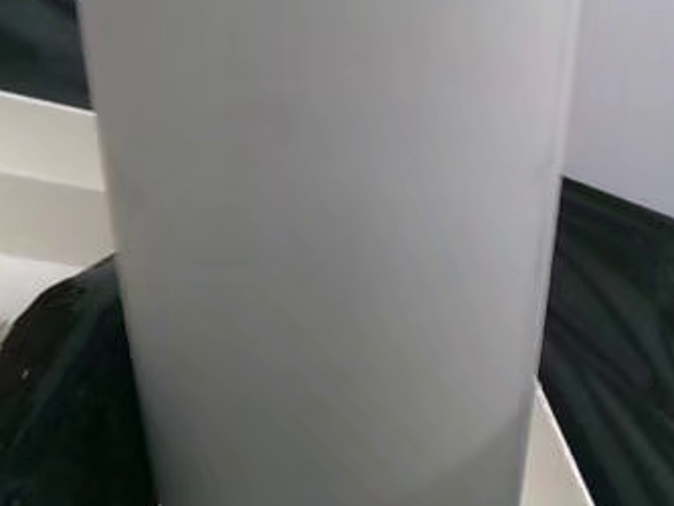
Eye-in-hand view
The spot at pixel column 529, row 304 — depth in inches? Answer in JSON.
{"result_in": 3.0}

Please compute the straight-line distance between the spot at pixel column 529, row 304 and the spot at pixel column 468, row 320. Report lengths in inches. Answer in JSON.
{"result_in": 0.4}

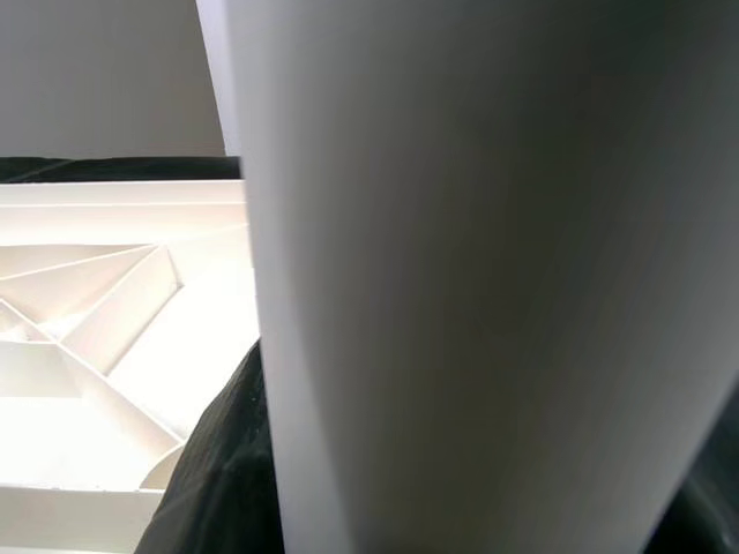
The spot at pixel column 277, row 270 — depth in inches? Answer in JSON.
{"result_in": 2.5}

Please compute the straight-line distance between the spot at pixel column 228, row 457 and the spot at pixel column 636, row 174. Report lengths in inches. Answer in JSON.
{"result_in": 2.4}

